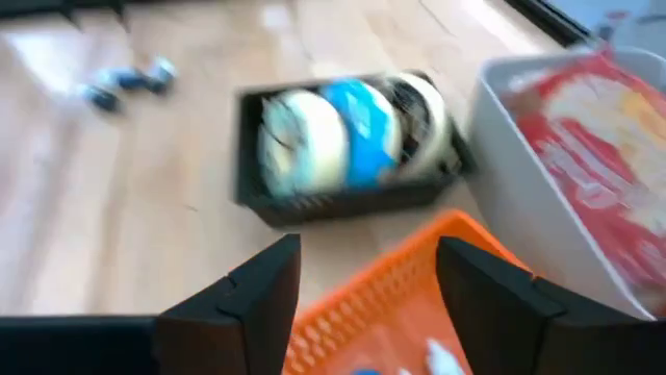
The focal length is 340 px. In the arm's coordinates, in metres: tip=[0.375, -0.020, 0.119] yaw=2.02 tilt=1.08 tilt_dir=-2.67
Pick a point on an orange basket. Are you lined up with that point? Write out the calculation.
Orange basket: pixel (385, 303)
Spot straight below the gripper: (363, 349)
Gap right in the image ≈ 0.014 m
Gap up in the image ≈ 0.021 m
Image right, in the arm's axes = (cos(yaw), sin(yaw)) = (cos(2.02), sin(2.02)) = (-0.434, 0.901)
Image up, in the arm's axes = (-sin(yaw), cos(yaw)) = (-0.901, -0.434)
Move = gap right · image right + gap up · image up = 0.014 · (-0.434, 0.901) + 0.021 · (-0.901, -0.434) = (-0.025, 0.003) m
Goal = tip + move = (0.375, -0.020) + (-0.025, 0.003) = (0.350, -0.017) m
Distance to move = √((-0.025)² + 0.003²) = 0.025 m
Lined up (within 0.02 m)? 0.025 ≥ 0.02, so no
